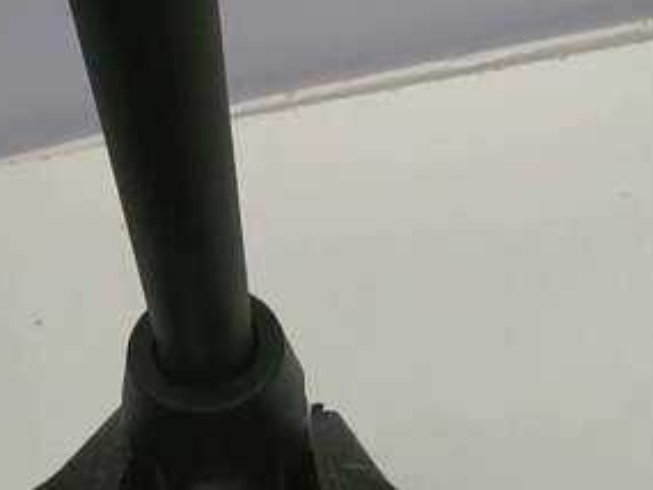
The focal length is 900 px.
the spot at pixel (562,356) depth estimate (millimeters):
360
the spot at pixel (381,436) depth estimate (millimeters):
342
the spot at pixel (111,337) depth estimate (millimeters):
386
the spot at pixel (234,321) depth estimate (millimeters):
106
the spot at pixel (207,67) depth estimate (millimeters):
82
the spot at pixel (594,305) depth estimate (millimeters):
376
